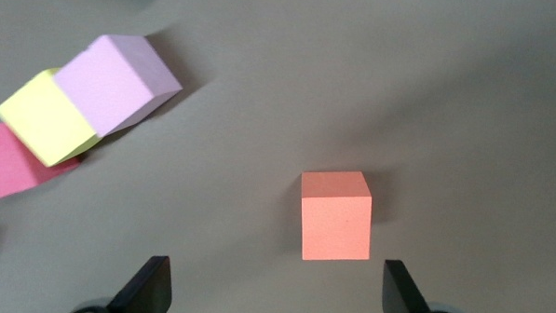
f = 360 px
Operator: To separate the pink block at x=335, y=197 from the gripper, is it good advice to move the pink block at x=335, y=197 toward the camera image's left?
Robot: no
Operator: If the wrist camera were rolled a half turn about its viewing axis before the shot, which side of the pink block at x=335, y=197 would the pink cube at x=22, y=171 appear on, left or right?
Robot: right
